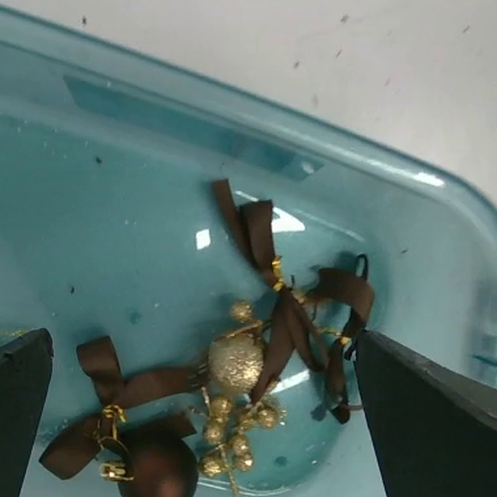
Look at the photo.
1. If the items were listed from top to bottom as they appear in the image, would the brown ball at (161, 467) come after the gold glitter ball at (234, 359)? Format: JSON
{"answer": "yes"}
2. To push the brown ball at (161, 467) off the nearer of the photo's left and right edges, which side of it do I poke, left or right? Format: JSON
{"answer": "right"}
